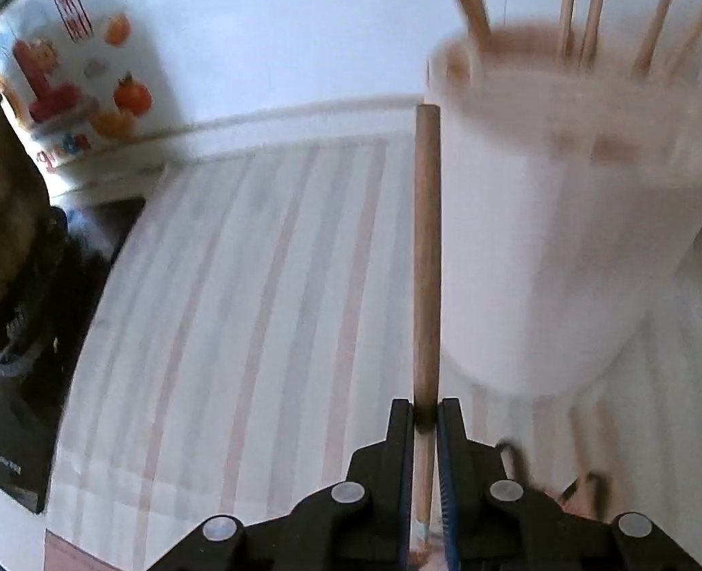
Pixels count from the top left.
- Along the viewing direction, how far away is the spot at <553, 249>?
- The spot at <553, 249> sits about 5.5 in away.
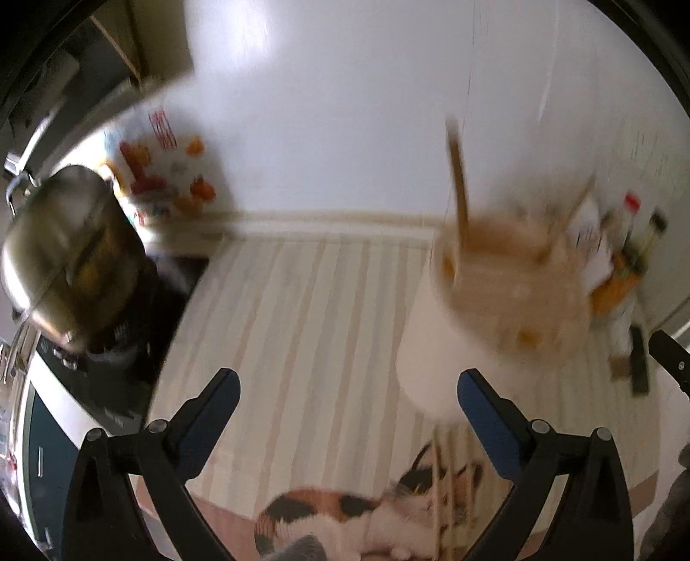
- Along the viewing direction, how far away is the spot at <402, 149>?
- The spot at <402, 149> sits about 12.8 in away.
